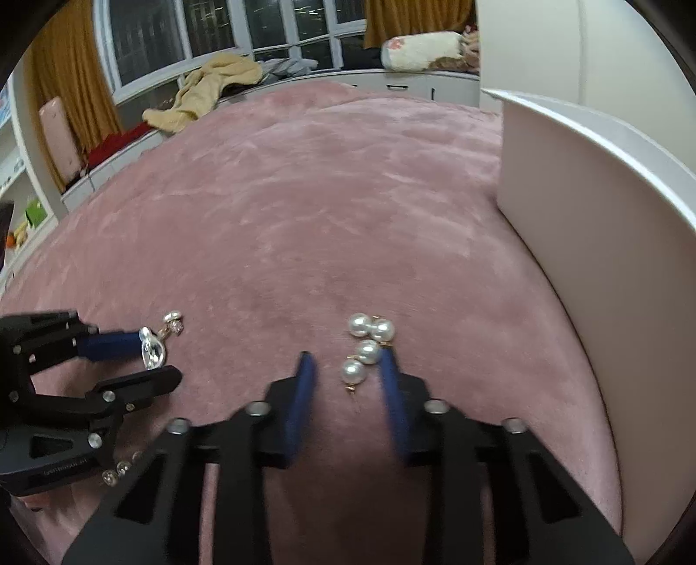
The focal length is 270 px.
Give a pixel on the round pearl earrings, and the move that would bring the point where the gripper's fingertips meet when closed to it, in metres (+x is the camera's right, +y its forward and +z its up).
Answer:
(368, 346), offset (0.008, -0.009, 0.011)

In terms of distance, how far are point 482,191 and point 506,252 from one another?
0.250 ft

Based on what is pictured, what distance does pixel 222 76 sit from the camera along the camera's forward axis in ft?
4.072

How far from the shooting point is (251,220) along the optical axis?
0.647ft

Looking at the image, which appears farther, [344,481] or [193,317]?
[193,317]

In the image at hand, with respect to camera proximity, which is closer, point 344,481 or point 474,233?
point 344,481

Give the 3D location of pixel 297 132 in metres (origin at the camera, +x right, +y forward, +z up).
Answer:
(-0.070, 0.321, 0.217)

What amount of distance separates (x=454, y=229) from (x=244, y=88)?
191.3 centimetres

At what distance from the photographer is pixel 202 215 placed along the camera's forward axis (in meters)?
0.215

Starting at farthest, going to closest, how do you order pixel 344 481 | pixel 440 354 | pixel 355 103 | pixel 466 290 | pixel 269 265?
pixel 355 103 → pixel 269 265 → pixel 466 290 → pixel 440 354 → pixel 344 481

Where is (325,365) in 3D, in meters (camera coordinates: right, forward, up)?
(-0.011, 0.119, -0.035)

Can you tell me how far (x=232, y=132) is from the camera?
371 millimetres

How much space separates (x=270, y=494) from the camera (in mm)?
83

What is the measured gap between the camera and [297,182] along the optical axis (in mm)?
229

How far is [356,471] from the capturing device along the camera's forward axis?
0.087 meters

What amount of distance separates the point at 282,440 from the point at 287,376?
0.053 meters

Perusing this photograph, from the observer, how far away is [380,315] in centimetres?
13.1

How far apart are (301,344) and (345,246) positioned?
0.228ft
